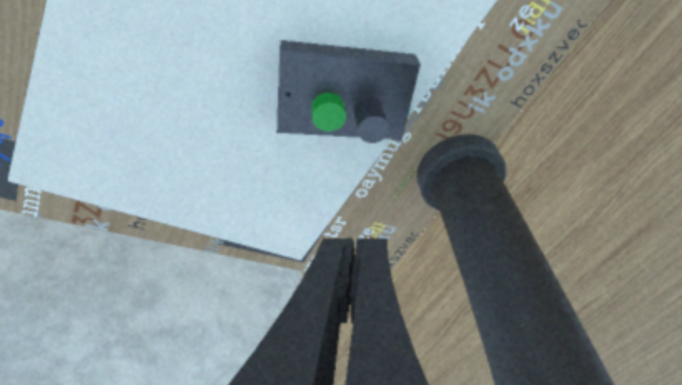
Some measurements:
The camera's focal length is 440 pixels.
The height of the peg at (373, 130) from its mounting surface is 2.9 centimetres.
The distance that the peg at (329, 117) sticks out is 1.6 centimetres.
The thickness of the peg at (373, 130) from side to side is 2.5 centimetres.
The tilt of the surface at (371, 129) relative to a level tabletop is 1°.
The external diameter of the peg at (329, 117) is 2.7 centimetres.
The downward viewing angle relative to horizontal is 48°.
